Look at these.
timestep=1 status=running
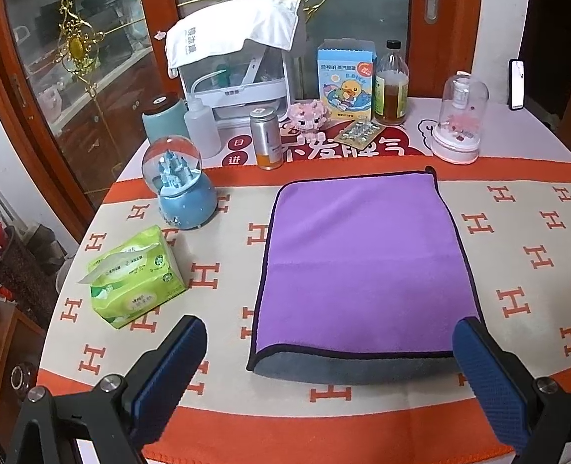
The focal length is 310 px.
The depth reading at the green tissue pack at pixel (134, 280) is 371 mm.
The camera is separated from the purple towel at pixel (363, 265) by 404 mm.
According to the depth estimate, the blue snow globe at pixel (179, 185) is 460 mm from the camera.
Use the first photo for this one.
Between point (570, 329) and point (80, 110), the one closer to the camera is point (570, 329).
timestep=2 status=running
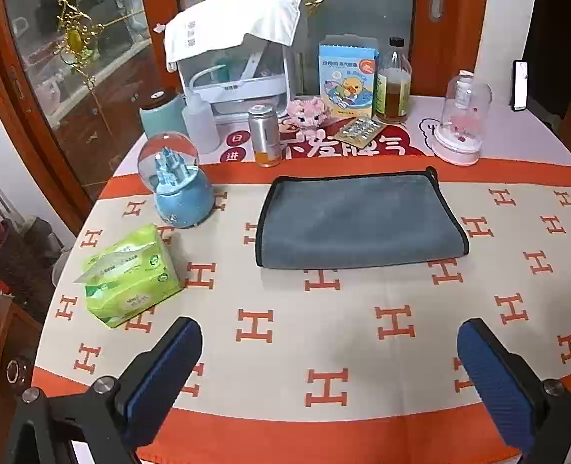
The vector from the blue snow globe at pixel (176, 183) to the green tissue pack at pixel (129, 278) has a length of 163 mm.
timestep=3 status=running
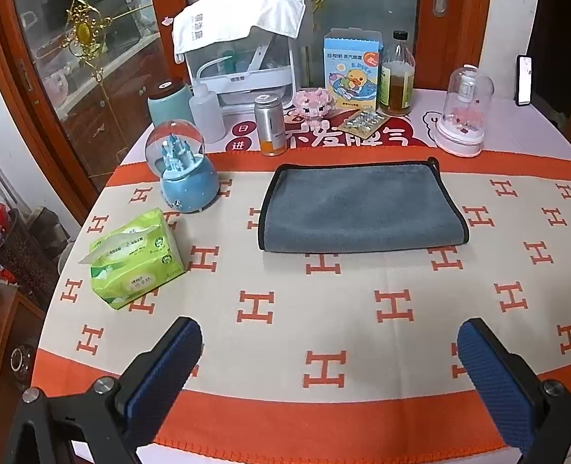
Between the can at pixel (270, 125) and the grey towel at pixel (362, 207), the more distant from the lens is the can.
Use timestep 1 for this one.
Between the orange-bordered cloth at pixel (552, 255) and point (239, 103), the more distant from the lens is point (239, 103).
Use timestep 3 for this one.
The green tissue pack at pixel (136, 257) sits 382 mm from the camera.
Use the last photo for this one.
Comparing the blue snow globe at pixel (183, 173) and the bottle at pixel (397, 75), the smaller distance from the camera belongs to the blue snow globe.
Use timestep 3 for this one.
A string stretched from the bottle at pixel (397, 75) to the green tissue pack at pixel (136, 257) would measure 589 mm.
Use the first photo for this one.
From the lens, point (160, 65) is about 725 mm away.
